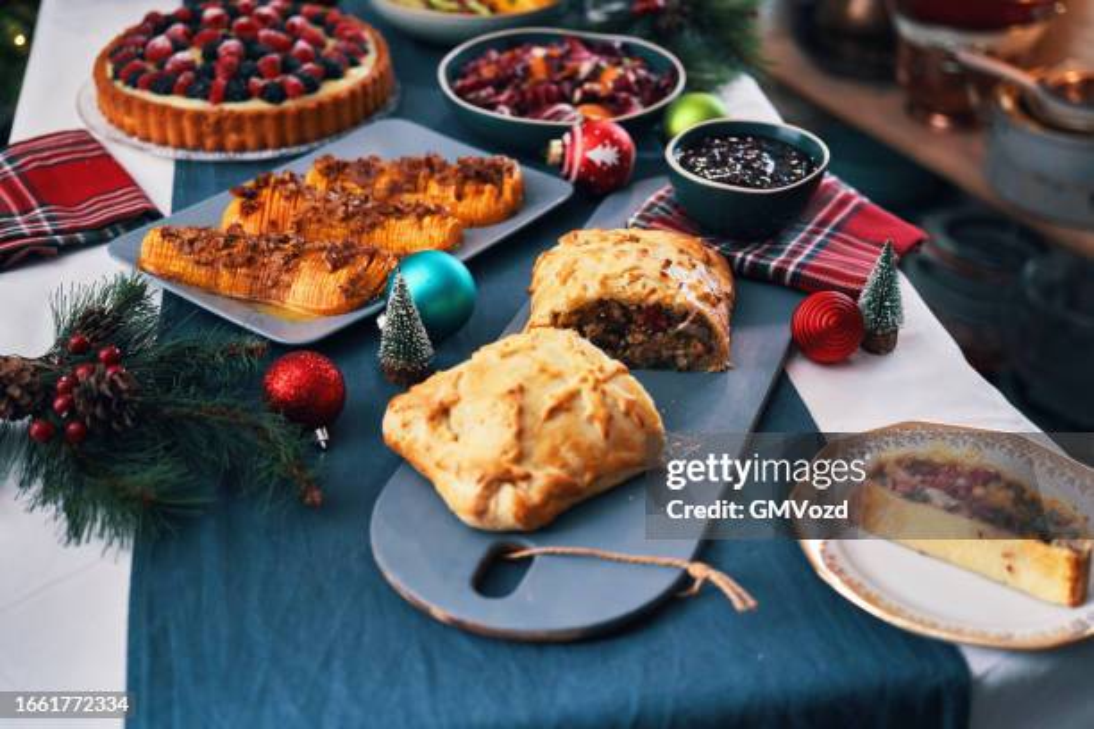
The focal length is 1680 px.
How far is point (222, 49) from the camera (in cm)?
156.9
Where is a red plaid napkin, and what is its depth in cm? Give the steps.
Pixel: (803, 243)
Endpoints: (631, 222), (917, 243)
Apparent size = √((917 - 631)² + (243 - 222)²) = 287 px
True size ≈ 23.7 cm
Depth = focal length · true size / apparent size = 1680 · 23.7 / 287 = 138.7 cm
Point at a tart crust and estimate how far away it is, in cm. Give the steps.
Pixel: (251, 118)
Endpoints: (108, 118), (387, 100)
Apparent size = √((387 - 108)² + (118 - 100)²) = 280 px
True size ≈ 25.8 cm
Depth = focal length · true size / apparent size = 1680 · 25.8 / 280 = 154.8 cm
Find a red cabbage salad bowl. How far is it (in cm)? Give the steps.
Pixel: (556, 83)
Endpoints: (440, 86), (685, 77)
Apparent size = √((685 - 440)² + (86 - 77)²) = 245 px
True size ≈ 23.1 cm
Depth = focal length · true size / apparent size = 1680 · 23.1 / 245 = 158.4 cm
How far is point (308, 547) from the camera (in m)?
1.125
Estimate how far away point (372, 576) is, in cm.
110.5
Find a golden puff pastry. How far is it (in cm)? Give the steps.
Pixel: (526, 429)
Endpoints: (390, 447), (658, 415)
Apparent size = √((658 - 390)² + (447 - 415)²) = 270 px
True size ≈ 18.2 cm
Depth = focal length · true size / apparent size = 1680 · 18.2 / 270 = 113.2 cm
